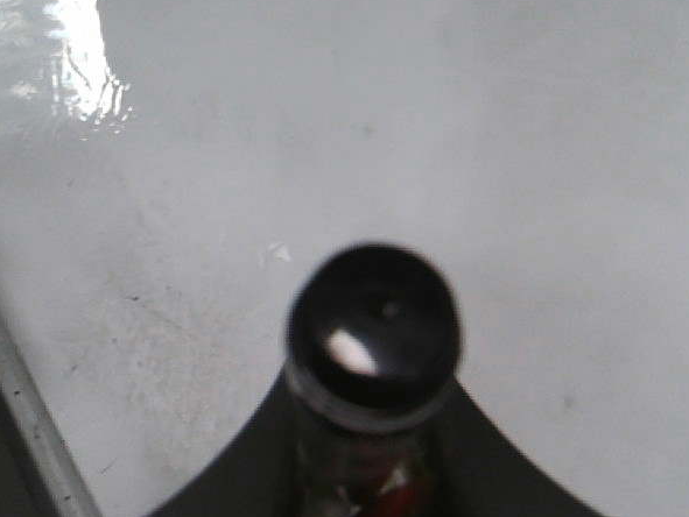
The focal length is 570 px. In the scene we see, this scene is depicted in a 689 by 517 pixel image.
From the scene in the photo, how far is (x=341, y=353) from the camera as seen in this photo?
7.0 centimetres

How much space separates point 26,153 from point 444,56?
0.30 meters

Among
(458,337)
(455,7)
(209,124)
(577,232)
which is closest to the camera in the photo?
(458,337)

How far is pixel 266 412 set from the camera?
92 mm

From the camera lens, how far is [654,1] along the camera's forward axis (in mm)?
254

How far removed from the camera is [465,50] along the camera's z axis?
28.8cm

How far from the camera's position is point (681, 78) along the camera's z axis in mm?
242

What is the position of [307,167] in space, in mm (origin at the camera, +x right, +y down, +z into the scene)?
(-20, -50, 311)

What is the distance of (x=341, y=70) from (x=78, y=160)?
193 mm

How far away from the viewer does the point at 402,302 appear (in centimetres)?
6.8

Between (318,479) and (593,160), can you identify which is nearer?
(318,479)

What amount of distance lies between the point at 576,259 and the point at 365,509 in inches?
7.17

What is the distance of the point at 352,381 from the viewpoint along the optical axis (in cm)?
7.3

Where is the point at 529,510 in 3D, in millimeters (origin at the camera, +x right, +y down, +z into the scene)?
(20, 27, 62)

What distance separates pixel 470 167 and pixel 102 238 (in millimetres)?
229

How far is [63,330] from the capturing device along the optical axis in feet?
1.14

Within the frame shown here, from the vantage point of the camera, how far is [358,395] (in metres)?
0.07

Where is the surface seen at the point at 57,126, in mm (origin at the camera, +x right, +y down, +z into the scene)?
(-202, -93, 407)

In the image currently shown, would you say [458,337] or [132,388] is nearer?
[458,337]

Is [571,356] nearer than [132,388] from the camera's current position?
Yes

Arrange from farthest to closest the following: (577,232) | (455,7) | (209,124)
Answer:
1. (209,124)
2. (455,7)
3. (577,232)

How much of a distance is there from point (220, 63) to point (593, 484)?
30.5 cm

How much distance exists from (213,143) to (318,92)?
0.238ft
